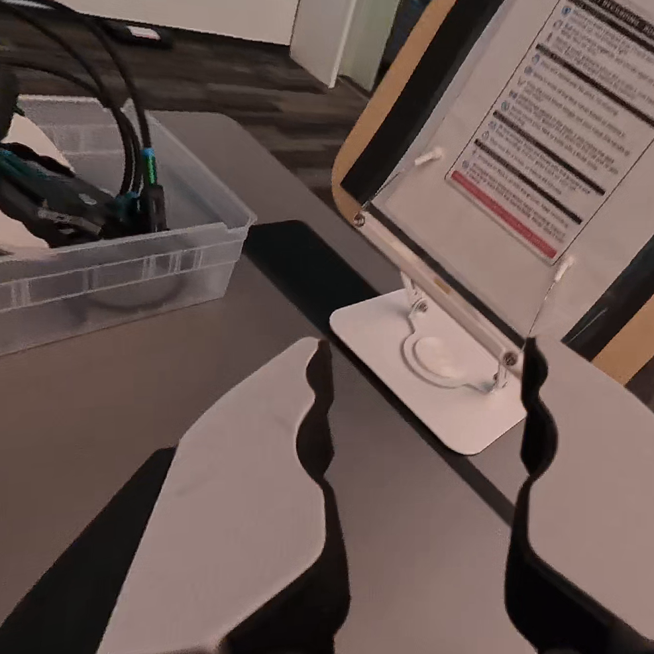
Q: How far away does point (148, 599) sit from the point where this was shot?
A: 7.1 cm
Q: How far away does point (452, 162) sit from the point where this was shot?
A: 46.3 cm
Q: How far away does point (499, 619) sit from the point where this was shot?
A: 38.5 cm
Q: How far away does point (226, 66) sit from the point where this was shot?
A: 316.4 cm
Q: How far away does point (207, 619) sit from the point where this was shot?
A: 6.6 cm
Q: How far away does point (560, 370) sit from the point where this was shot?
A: 10.4 cm
